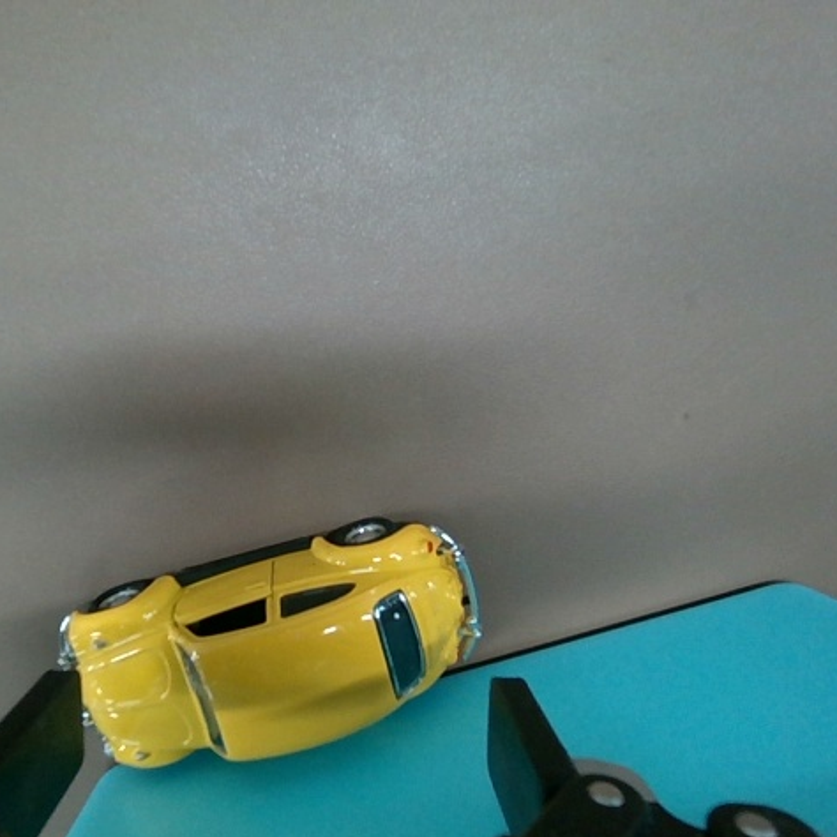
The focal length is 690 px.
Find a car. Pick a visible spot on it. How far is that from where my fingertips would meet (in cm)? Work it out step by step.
Where the fingertips would meet: pixel (285, 690), depth: about 16.4 cm
Car: pixel (279, 657), depth: about 16.0 cm
Ahead = object depth - fingertip depth = 16.0 - 16.4 = -0.4 cm
Right of the fingertips: about -0.1 cm
Down from the fingertips: about -0.9 cm
Distance = sqrt(ahead^2 + right^2 + down^2) = sqrt((-0.4)^2 + (-0.1)^2 + (-0.9)^2) = 1.0 cm
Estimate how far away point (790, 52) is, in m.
0.170
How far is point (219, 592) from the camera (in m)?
0.174
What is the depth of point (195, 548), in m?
0.189
